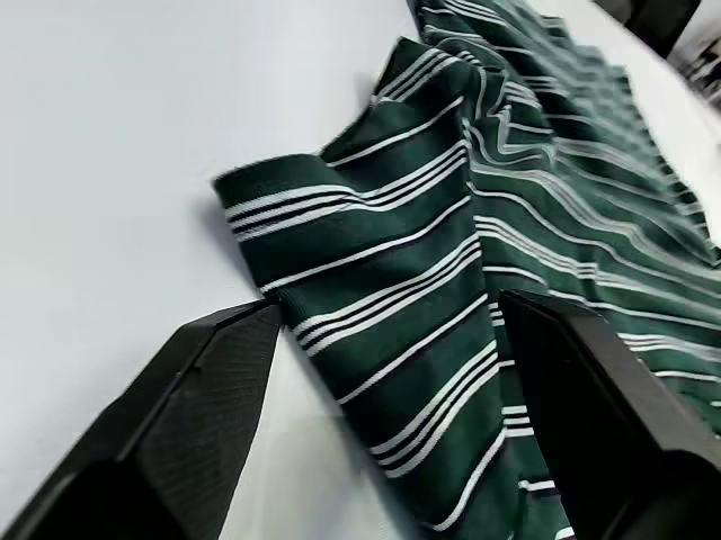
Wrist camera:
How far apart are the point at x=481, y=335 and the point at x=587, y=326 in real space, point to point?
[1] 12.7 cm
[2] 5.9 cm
2
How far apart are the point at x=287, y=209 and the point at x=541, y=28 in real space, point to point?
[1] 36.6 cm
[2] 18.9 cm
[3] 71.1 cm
1
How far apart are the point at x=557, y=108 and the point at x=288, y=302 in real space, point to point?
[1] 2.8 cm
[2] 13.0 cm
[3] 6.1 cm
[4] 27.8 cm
4
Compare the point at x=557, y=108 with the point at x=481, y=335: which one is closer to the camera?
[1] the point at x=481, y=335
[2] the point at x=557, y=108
1
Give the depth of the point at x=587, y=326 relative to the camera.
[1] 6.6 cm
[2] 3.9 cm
1
